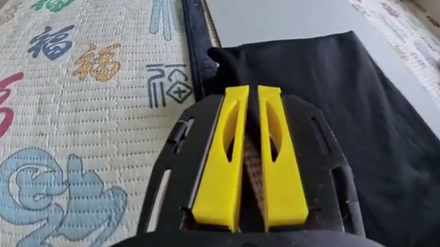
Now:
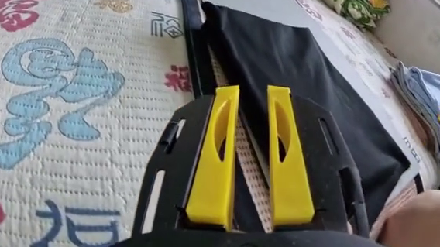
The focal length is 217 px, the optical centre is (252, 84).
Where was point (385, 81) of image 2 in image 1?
[439, 69]
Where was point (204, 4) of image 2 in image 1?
[211, 50]
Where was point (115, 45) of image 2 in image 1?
[105, 140]
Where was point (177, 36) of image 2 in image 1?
[184, 97]
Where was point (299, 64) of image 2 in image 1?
[352, 101]
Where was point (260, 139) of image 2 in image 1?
out of view
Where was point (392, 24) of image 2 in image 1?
out of view
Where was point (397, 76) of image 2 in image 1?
out of view
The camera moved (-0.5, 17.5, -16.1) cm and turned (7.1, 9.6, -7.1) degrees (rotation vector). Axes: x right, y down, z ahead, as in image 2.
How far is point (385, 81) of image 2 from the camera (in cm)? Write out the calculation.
In image 1: (439, 69)
Lens distortion: too large to triangulate
Estimated depth ≈ 121.9 cm
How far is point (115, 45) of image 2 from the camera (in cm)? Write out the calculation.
In image 1: (105, 140)
Lens distortion: too large to triangulate
Estimated depth ≈ 40.4 cm
